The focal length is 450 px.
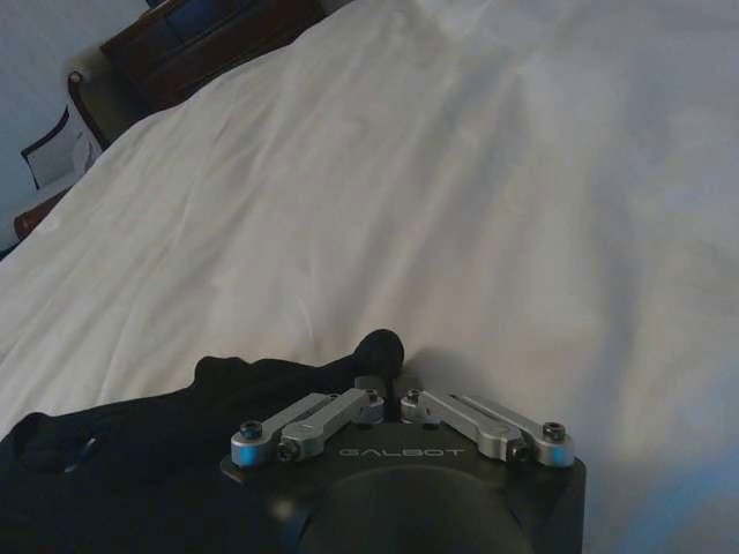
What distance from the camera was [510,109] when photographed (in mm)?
361

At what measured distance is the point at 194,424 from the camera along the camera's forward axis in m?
0.254

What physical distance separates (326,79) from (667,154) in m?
0.541

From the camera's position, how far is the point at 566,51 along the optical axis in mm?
373

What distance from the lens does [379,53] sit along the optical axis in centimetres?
64.4

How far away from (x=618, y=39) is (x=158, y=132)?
99.7 cm

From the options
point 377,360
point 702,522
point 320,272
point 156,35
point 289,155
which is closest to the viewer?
point 702,522

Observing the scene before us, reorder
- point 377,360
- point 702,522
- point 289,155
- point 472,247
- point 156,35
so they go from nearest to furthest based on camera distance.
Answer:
point 702,522 < point 377,360 < point 472,247 < point 289,155 < point 156,35

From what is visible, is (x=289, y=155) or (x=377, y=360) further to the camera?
(x=289, y=155)

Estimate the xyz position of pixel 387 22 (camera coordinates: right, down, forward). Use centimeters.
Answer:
(4.0, -44.4, 77.2)

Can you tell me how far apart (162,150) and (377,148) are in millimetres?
567

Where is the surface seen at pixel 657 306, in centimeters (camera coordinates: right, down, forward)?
(12.9, 1.1, 19.7)

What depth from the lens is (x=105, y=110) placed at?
8.150ft

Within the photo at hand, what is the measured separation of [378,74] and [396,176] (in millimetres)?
283

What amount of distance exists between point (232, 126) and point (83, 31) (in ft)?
9.299

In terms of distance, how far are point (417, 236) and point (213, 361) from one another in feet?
0.512

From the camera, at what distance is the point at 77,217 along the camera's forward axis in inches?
33.72

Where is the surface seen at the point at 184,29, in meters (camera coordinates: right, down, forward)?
(-0.954, -1.333, 2.378)

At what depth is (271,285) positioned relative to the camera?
1.097 ft

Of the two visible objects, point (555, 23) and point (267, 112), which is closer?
point (555, 23)

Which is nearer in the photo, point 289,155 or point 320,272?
point 320,272

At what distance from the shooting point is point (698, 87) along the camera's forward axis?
272 mm

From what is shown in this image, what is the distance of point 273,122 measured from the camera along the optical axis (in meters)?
0.648
